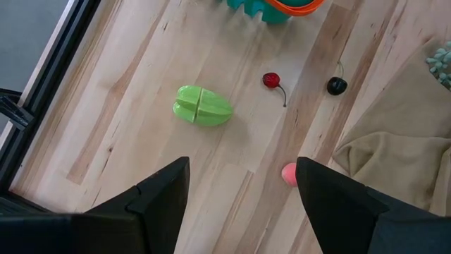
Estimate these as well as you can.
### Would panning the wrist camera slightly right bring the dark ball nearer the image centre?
Yes.

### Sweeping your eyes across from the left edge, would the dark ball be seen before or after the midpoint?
After.

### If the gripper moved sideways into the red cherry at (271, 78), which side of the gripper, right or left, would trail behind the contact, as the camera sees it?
Left.

